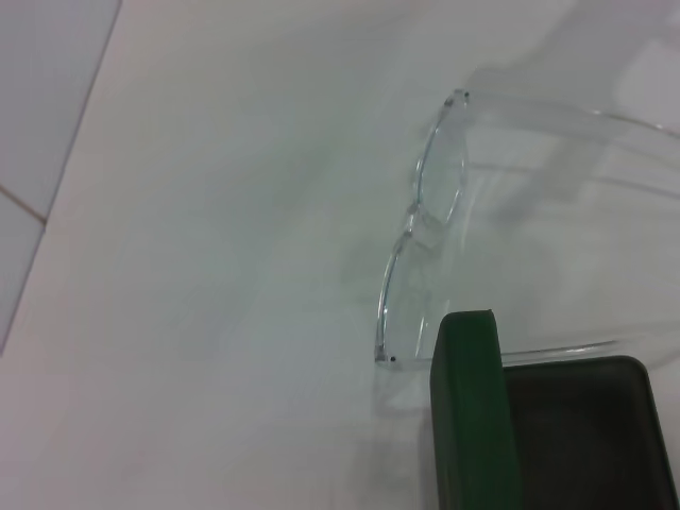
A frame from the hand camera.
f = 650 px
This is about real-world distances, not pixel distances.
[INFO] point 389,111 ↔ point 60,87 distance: 25 cm
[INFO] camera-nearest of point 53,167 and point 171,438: point 171,438
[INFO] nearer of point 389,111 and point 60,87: point 389,111
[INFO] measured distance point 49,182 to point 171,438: 23 cm
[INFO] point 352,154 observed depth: 41 cm
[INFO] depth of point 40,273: 46 cm
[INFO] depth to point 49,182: 48 cm
